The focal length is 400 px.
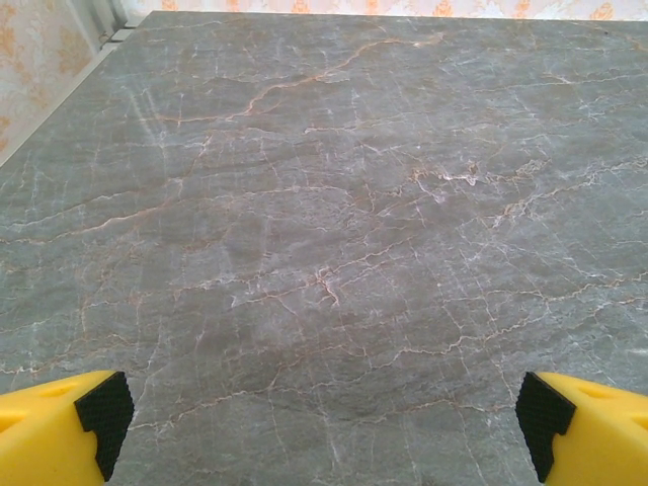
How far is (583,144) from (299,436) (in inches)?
9.46

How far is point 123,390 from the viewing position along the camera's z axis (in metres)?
0.092

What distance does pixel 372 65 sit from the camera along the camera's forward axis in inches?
12.52

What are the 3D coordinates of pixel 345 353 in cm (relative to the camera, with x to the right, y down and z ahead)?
(1.2, 4.7, 17.2)

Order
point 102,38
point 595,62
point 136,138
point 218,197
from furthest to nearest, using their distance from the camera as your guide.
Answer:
point 102,38 > point 595,62 > point 136,138 > point 218,197

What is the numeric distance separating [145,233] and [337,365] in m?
0.129

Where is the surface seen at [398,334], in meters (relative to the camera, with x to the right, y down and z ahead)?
(0.035, 0.040, 0.176)

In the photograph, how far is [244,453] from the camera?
150mm

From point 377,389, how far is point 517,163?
16.5cm

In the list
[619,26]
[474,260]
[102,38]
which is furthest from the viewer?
[102,38]

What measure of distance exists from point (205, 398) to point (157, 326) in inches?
1.71

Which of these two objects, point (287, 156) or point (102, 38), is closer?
point (287, 156)

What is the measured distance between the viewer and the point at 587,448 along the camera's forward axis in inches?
2.82

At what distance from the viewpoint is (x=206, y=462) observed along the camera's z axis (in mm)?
148

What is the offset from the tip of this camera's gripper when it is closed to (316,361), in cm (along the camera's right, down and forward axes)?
(-0.2, 1.6, 7.7)

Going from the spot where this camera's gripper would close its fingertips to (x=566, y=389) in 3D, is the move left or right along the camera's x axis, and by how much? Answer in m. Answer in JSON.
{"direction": "right", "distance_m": 0.049}

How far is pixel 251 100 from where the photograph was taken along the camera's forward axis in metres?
0.295

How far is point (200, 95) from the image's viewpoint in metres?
0.303

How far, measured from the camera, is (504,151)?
9.72 inches

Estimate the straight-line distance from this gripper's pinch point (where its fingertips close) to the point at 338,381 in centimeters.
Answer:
7.5

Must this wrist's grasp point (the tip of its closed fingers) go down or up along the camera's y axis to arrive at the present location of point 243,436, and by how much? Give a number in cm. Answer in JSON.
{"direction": "down", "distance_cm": 4.0}

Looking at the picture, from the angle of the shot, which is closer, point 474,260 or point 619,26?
point 474,260

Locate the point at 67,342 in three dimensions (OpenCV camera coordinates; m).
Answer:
(-0.116, 0.045, 0.181)

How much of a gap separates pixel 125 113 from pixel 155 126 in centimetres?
3.2

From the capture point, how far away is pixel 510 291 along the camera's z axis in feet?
0.613

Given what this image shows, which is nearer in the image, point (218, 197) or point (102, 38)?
point (218, 197)

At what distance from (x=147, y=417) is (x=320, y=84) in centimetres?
25.0
